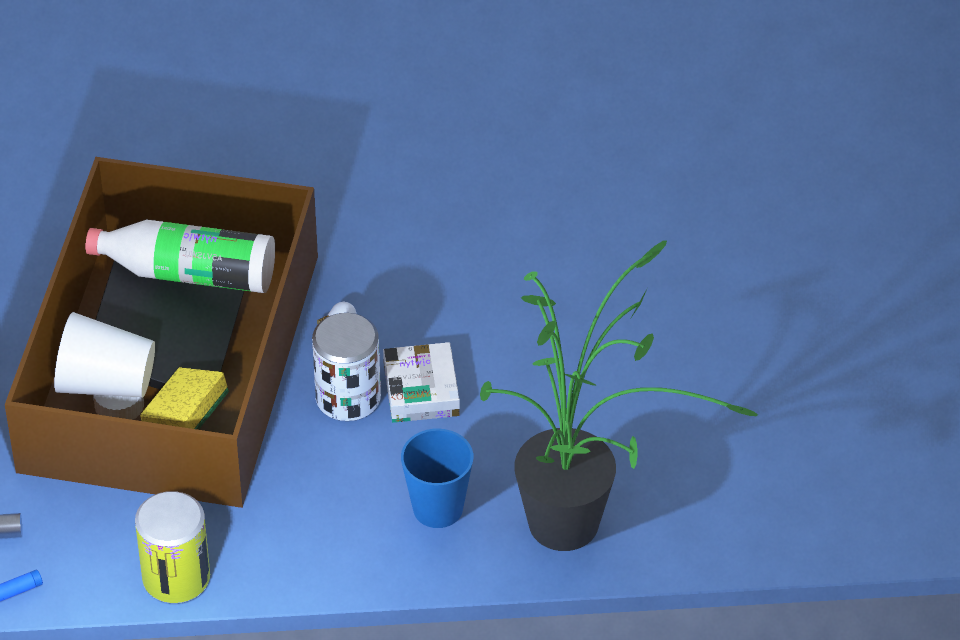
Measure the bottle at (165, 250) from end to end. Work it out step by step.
Actual span ≈ 21.6 cm
Edge pixels: (86, 240), (273, 265)
Span in pixels = √((273 − 86)² + (265 − 240)²) = 189 px
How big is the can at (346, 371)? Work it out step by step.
Actual span ≈ 12.4 cm
Edge pixels: (344, 313), (348, 420)
Span in pixels = √((348 − 344)² + (420 − 313)²) = 107 px
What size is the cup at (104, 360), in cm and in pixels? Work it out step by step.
Actual span ≈ 10.3 cm
Edge pixels: (59, 351), (151, 371)
Span in pixels = √((151 − 59)² + (371 − 351)²) = 94 px
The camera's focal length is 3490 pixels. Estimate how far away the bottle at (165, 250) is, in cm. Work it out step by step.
Depth = focal length × actual span ÷ span in pixels = 3490 × 21.6 ÷ 189 = 398.9 cm
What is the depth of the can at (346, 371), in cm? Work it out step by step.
Depth = focal length × actual span ÷ span in pixels = 3490 × 12.4 ÷ 107 = 404.4 cm
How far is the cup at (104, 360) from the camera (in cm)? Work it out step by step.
Depth = focal length × actual span ÷ span in pixels = 3490 × 10.3 ÷ 94 = 382.4 cm
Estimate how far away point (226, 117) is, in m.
4.26
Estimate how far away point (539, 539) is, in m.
3.83
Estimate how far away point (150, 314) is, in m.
3.97
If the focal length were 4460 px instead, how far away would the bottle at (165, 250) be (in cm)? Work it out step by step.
Depth = focal length × actual span ÷ span in pixels = 4460 × 21.6 ÷ 189 = 509.7 cm
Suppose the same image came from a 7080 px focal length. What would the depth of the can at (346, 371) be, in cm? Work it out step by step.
Depth = focal length × actual span ÷ span in pixels = 7080 × 12.4 ÷ 107 = 820.5 cm
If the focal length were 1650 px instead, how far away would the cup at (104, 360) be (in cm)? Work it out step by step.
Depth = focal length × actual span ÷ span in pixels = 1650 × 10.3 ÷ 94 = 180.8 cm
